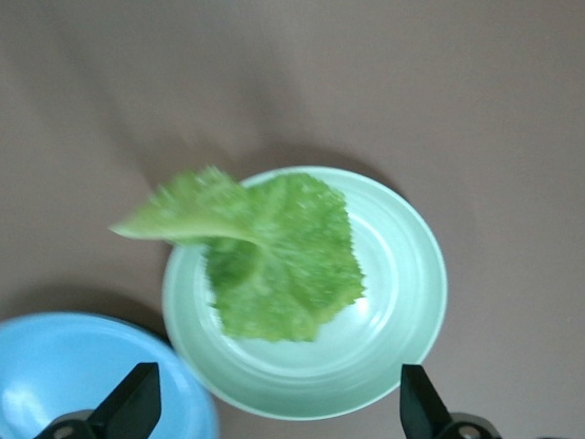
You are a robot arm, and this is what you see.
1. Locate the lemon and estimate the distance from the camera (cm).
Not in this picture
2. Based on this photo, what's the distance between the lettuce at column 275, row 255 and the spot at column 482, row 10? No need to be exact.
Around 21 cm
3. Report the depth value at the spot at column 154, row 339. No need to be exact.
Around 30 cm
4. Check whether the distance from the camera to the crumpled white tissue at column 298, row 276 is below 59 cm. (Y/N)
No crumpled white tissue in this image
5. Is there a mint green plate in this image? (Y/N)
Y
